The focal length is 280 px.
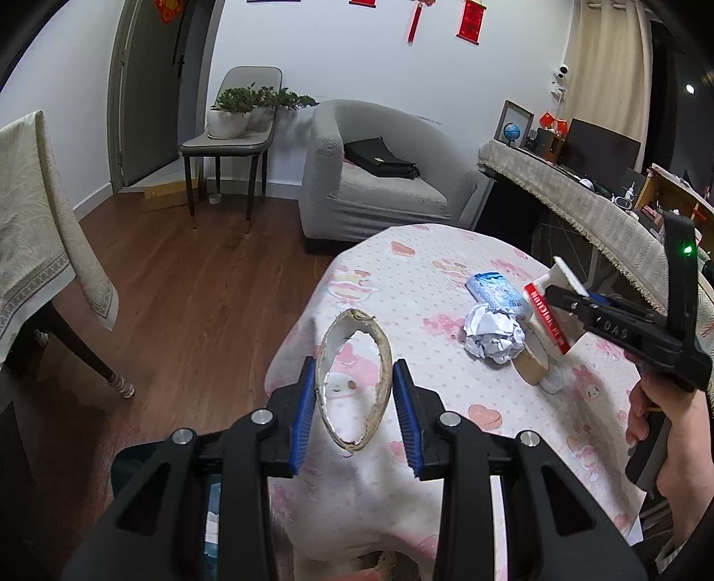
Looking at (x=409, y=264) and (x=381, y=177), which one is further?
(x=381, y=177)

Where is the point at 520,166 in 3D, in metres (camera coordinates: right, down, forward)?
(0.869, -0.683, 1.131)

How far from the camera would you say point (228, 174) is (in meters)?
1.460

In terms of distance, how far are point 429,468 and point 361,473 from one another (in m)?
0.090

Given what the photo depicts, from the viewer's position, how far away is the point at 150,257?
963 mm

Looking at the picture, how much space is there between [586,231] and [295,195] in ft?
5.100

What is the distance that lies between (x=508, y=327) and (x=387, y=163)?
110.2cm

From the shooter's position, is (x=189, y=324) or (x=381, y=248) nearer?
(x=381, y=248)

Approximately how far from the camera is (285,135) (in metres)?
1.348

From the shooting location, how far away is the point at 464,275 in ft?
1.018

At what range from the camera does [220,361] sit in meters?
0.711

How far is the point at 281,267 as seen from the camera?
1086mm

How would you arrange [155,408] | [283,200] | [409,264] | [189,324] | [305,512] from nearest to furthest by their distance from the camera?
[305,512]
[409,264]
[155,408]
[189,324]
[283,200]

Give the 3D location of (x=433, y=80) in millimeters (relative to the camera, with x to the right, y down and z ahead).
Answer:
(447, -1225, 1152)

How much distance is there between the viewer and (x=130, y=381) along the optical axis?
568 mm

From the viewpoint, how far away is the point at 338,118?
112.0cm

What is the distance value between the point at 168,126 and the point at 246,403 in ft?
8.436

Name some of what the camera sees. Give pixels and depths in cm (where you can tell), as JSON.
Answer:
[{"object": "crumpled foil ball", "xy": [493, 338], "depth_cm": 20.2}, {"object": "blue packet", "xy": [493, 288], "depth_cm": 27.1}, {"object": "squashed cardboard ring", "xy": [354, 385]}, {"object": "cardboard roll", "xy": [531, 362], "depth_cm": 19.9}, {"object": "dark bin", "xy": [129, 467]}, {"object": "covered table", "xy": [36, 233]}]
